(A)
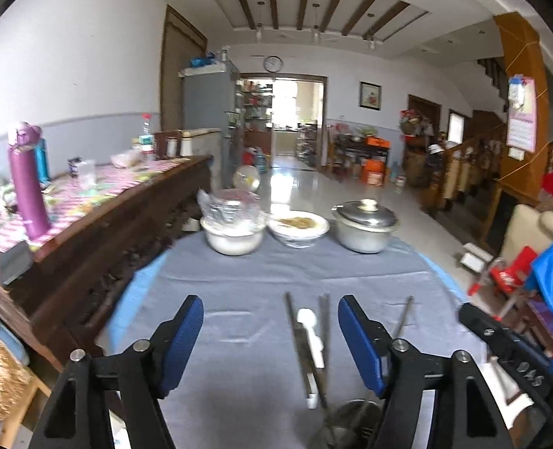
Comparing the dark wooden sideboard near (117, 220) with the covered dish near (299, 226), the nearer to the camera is the dark wooden sideboard.
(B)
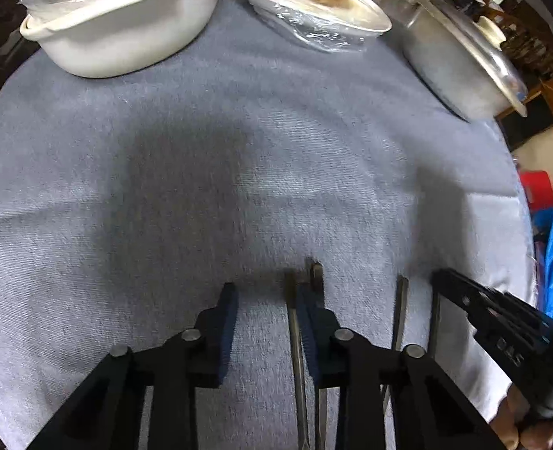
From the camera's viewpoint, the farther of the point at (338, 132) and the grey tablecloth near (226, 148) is the point at (338, 132).
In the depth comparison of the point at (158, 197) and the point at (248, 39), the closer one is the point at (158, 197).
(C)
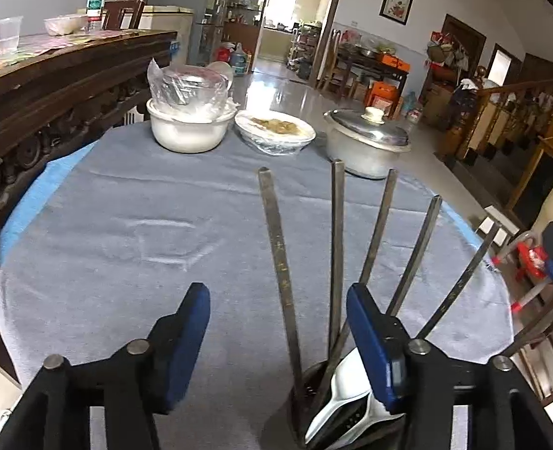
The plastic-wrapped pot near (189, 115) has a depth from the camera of 50.1 cm.
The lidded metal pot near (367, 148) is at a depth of 59.6 cm.
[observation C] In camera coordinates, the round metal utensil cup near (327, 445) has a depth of 17.7 cm.
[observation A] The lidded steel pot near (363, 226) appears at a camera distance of 63.0 cm.
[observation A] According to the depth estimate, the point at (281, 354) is 35.7 cm from the camera.
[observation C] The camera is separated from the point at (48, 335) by 22.5 cm.
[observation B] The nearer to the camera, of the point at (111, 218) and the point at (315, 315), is the point at (315, 315).
